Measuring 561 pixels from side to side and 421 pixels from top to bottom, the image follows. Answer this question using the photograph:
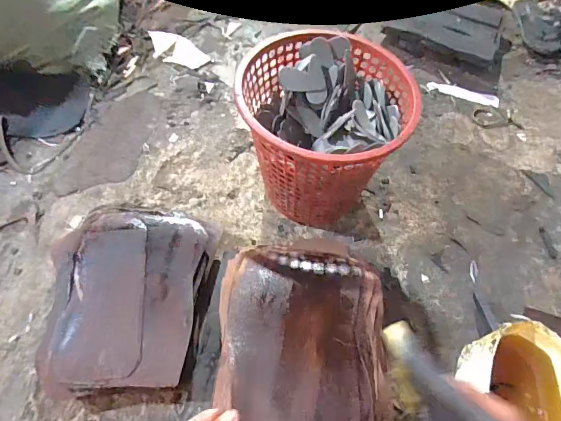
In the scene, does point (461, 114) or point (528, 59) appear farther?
point (528, 59)

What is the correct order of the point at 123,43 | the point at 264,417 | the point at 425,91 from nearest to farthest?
the point at 264,417
the point at 425,91
the point at 123,43

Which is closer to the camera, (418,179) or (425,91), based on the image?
(418,179)

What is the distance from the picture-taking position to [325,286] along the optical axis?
0.504 metres

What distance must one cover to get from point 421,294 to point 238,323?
1.088 feet

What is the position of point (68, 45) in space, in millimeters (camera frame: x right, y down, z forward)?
(-455, -356, 900)

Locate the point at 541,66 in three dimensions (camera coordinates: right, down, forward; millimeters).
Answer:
(655, -360, 950)

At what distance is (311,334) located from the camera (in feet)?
1.552

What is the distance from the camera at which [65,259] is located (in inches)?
23.49

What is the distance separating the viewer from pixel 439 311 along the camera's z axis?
24.33 inches

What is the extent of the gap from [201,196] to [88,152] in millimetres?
255

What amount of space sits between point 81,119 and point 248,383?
708 millimetres

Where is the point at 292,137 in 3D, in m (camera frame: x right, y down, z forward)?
(0.020, -0.118, 0.644)

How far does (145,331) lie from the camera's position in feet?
1.775

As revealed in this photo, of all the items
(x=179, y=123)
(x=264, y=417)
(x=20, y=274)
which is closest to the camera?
(x=264, y=417)

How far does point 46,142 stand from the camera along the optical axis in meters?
0.862

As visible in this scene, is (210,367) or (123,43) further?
(123,43)

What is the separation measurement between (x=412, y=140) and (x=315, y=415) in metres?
0.586

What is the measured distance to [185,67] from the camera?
0.912 meters

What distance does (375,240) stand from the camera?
703 millimetres

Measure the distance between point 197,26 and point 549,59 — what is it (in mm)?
882

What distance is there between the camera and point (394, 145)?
506mm

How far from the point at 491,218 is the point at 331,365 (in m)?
0.436
